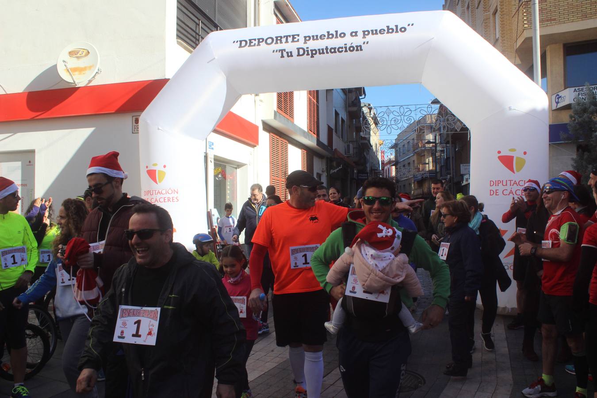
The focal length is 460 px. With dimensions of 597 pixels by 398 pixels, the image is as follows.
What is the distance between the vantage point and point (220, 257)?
171 inches

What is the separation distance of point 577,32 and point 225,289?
676 inches

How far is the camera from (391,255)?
260cm

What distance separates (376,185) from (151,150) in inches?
229

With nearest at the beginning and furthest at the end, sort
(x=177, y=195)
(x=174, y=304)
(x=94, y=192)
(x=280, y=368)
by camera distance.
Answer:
(x=174, y=304) < (x=94, y=192) < (x=280, y=368) < (x=177, y=195)

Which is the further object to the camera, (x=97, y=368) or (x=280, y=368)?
(x=280, y=368)

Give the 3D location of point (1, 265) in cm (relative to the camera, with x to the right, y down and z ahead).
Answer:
(-268, 60, 411)

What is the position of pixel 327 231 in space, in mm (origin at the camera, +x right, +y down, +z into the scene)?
(252, 287, 3980)

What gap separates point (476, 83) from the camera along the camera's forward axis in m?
7.16

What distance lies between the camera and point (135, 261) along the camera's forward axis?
8.16ft

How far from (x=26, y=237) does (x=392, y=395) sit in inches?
149

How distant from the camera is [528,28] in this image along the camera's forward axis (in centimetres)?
1562

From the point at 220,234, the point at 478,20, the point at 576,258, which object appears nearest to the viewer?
the point at 576,258

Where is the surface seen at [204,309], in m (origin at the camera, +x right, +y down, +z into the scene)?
(-0.48, 0.57, 2.34)

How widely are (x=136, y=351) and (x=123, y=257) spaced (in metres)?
0.93

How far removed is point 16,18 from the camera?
426 inches

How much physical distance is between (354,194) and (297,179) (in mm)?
37077

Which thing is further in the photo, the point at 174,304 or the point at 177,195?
the point at 177,195

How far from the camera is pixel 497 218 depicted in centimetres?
695

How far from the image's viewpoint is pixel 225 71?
810 centimetres

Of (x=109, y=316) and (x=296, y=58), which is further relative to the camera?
(x=296, y=58)

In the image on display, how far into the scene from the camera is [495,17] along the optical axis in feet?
68.4

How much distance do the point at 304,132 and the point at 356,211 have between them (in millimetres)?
16795
